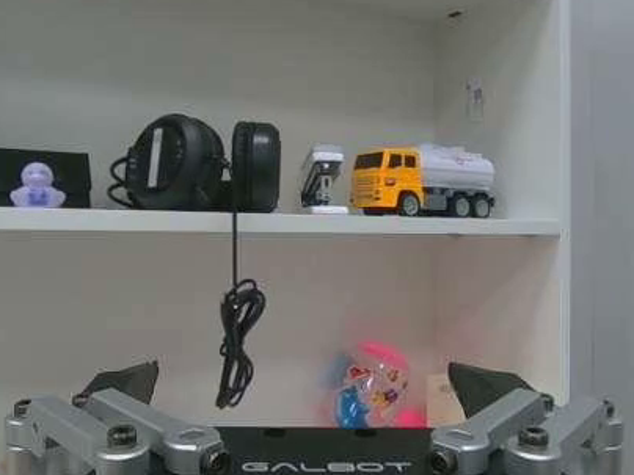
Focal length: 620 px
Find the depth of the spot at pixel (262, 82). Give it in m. 0.846 metres
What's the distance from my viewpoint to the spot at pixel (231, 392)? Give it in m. 0.579 metres
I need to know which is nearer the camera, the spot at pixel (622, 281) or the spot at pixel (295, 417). The spot at pixel (295, 417)
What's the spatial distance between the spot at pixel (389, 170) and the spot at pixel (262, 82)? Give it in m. 0.233 metres
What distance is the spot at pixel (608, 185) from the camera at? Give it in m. 1.216 metres
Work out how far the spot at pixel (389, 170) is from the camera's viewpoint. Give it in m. 0.747 metres
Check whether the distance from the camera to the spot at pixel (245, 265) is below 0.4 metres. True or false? False
